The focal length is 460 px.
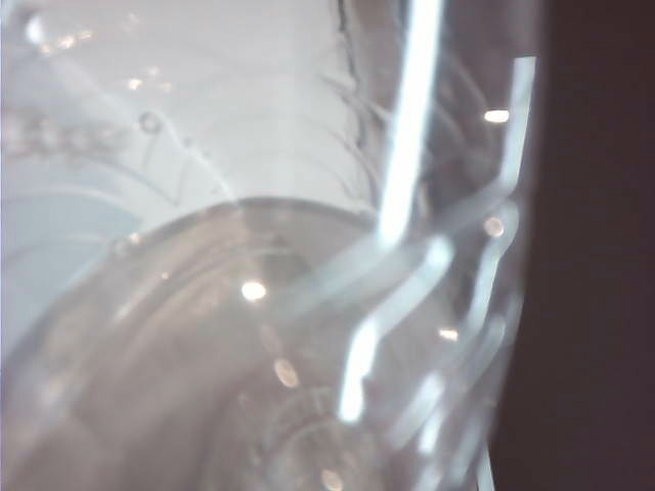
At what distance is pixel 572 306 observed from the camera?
0.428 meters

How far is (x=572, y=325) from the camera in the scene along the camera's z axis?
428 mm
